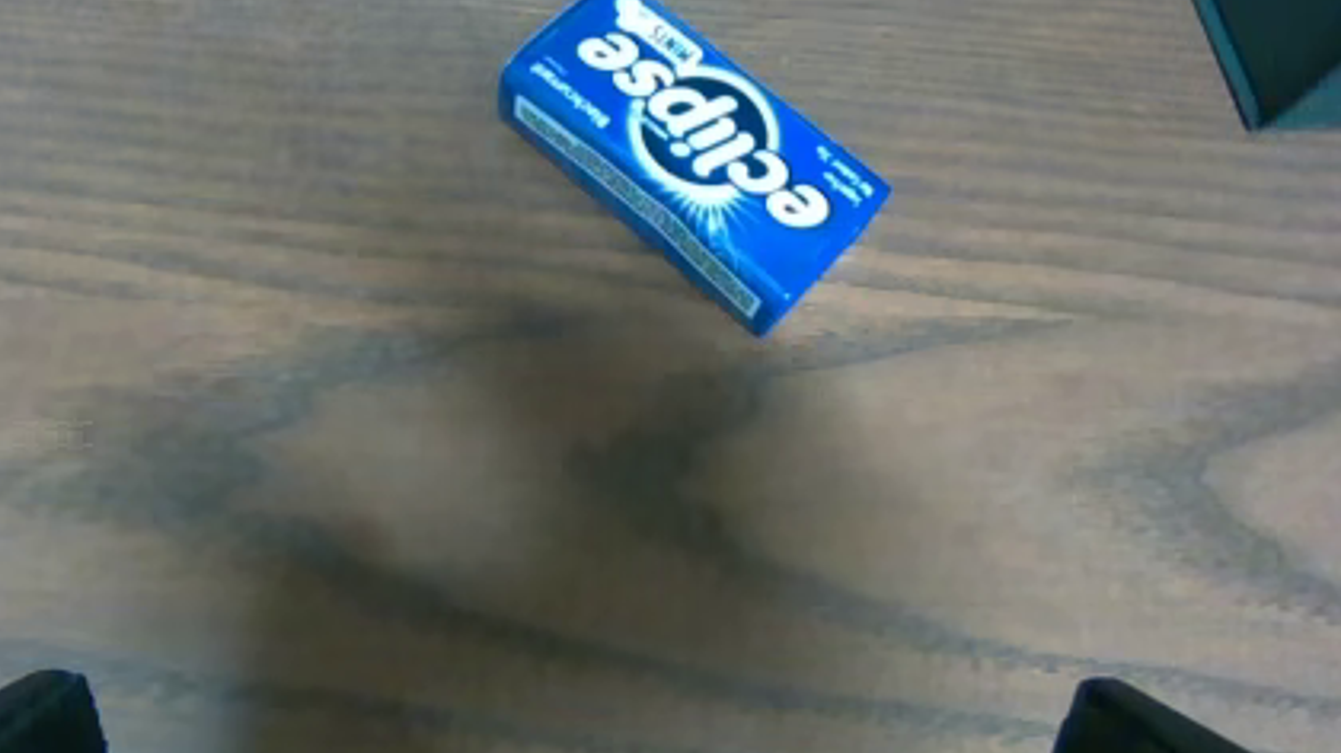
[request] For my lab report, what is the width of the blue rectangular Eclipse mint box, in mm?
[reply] ~39 mm.
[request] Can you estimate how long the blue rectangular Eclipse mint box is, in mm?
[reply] ~76 mm.
